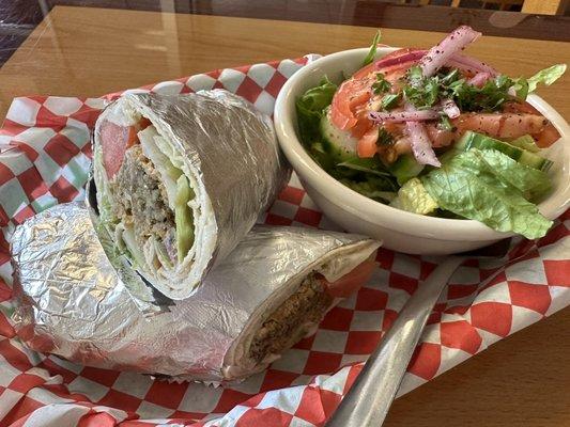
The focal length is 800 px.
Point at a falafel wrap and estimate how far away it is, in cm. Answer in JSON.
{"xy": [190, 326], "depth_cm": 29.4}
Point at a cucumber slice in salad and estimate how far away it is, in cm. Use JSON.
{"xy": [503, 148], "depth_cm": 31.3}
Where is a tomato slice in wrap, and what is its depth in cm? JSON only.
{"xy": [118, 143], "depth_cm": 30.6}
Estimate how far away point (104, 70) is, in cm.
45.9
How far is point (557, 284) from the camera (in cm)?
30.6
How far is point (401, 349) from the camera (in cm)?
28.9
